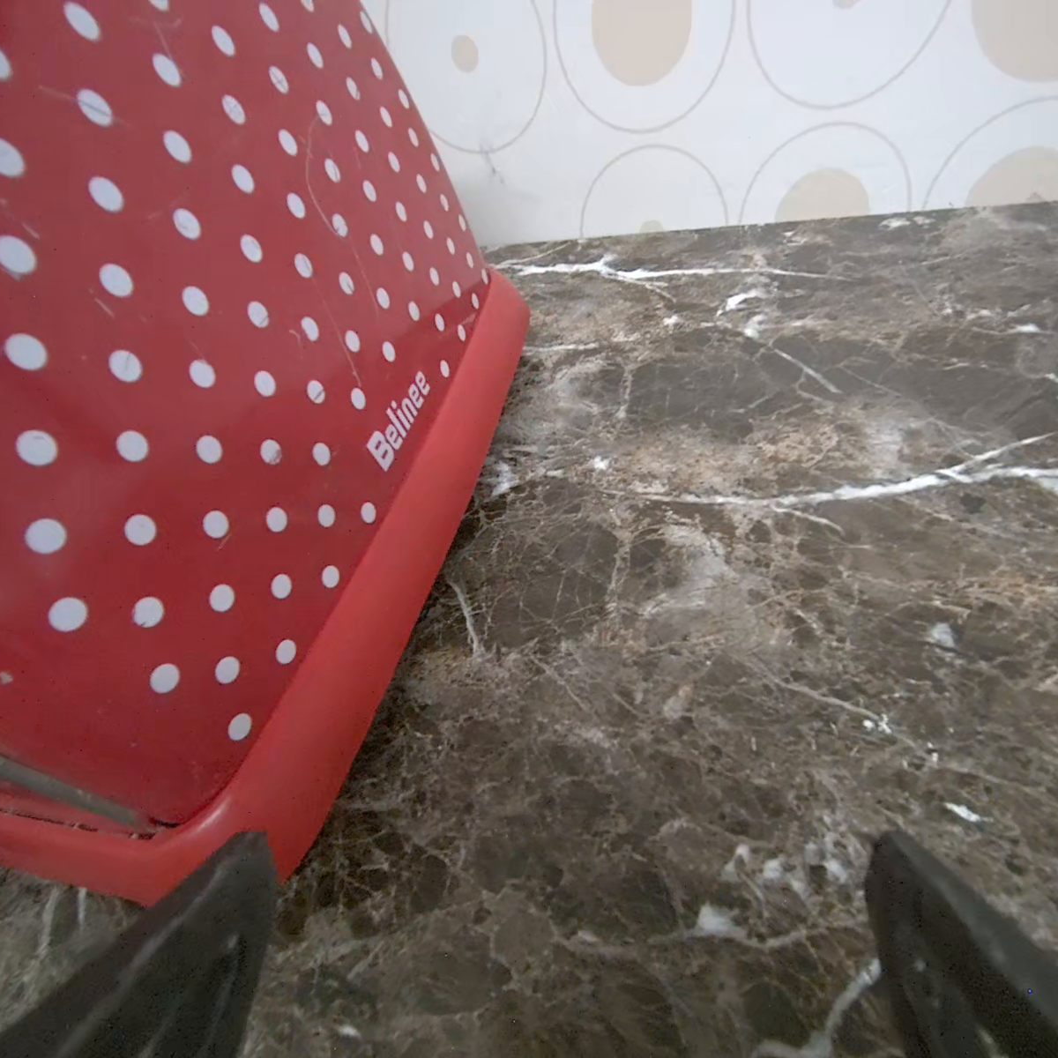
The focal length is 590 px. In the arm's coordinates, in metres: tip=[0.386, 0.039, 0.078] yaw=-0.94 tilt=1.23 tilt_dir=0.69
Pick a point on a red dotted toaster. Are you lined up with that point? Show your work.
Red dotted toaster: pixel (99, 367)
Going straight down, the gripper lands at: (620, 956)
Error right in the image ≈ -0.090 m
Error up in the image ≈ 0.080 m
Image right, in the arm's axes = (cos(yaw), sin(yaw)) = (cos(-0.94), sin(-0.94)) = (0.590, -0.808)
Image up, in the arm's axes = (-sin(yaw), cos(yaw)) = (0.808, 0.590)
Move = error right * image right + error up * image up = -0.090 * (0.590, -0.808) + 0.080 * (0.808, 0.590) = (0.012, 0.120) m
New position = tip + move = (0.386, 0.039) + (0.012, 0.120) = (0.398, 0.159) m
Length of the move = sqrt(0.012^2 + 0.120^2) = 0.121 m
Lined up (within 0.02 m)? 0.121 >= 0.02, so no
